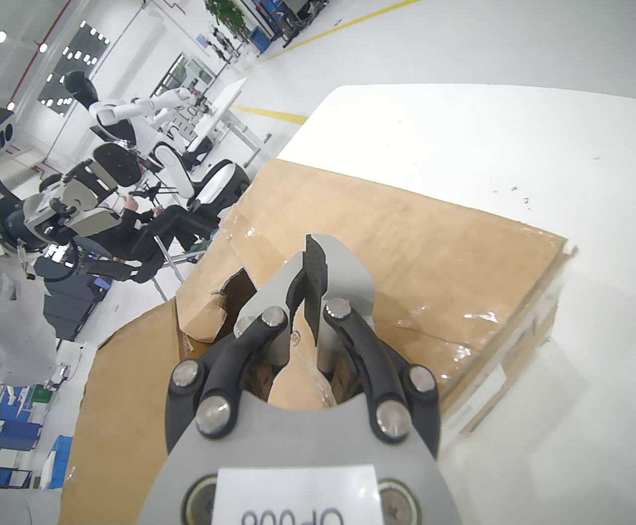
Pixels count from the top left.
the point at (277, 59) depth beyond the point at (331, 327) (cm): 393
